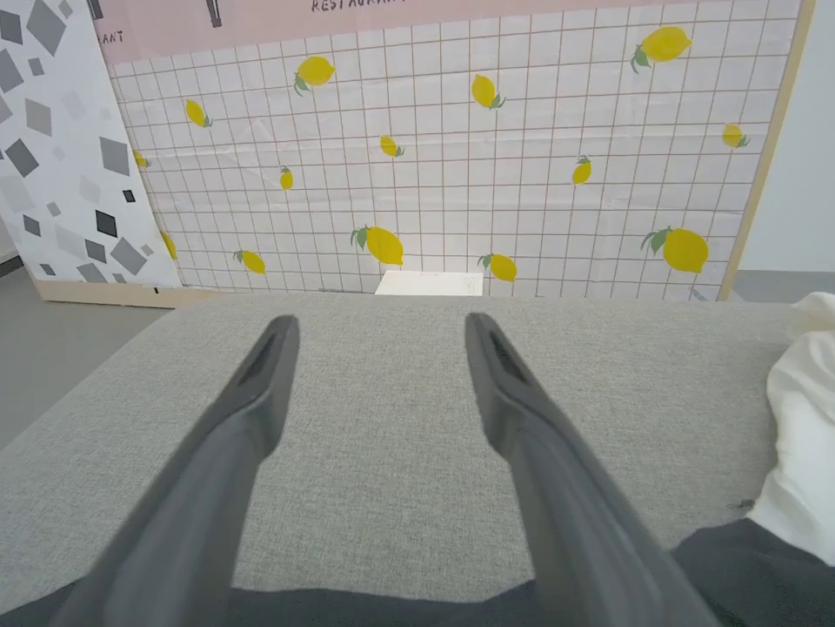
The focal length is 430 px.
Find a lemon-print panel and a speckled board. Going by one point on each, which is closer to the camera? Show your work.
Lemon-print panel: pixel (465, 173), depth ≈ 84.9 cm
Speckled board: pixel (38, 131), depth ≈ 104.5 cm
Compare the depths: 84.9 < 104.5
Closer to the camera: lemon-print panel
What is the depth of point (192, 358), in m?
0.391
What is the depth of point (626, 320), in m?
0.361
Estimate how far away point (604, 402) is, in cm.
27.5
